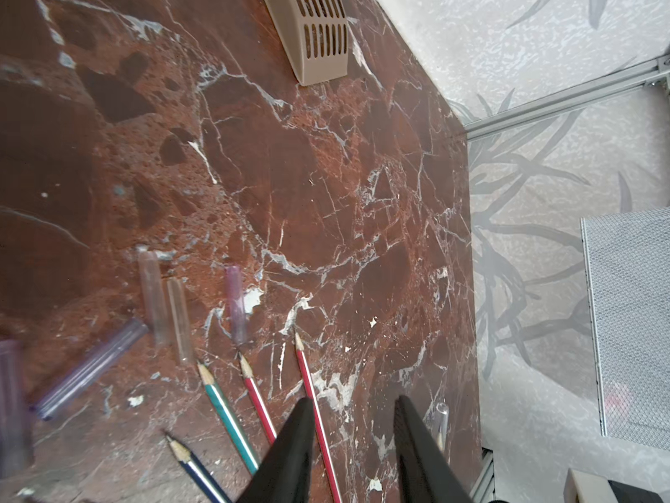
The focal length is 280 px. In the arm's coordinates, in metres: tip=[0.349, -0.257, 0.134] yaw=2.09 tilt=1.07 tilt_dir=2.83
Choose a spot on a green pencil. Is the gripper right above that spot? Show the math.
Green pencil: pixel (222, 407)
Going straight down, the gripper lands at: (191, 365)
Offset right in the image ≈ 0.019 m
Offset up in the image ≈ -0.027 m
Image right, in the arm's axes = (cos(yaw), sin(yaw)) = (cos(2.09), sin(2.09)) = (-0.496, 0.868)
Image up, in the arm's axes = (-sin(yaw), cos(yaw)) = (-0.868, -0.496)
Move = offset right * image right + offset up * image up = 0.019 * (-0.496, 0.868) + (-0.027) * (-0.868, -0.496) = (0.014, 0.030) m
New position = tip + move = (0.349, -0.257) + (0.014, 0.030) = (0.363, -0.227) m
Distance to move = sqrt(0.014^2 + 0.030^2) = 0.033 m
Lined up (within 0.02 m)? 0.033 >= 0.02, so no
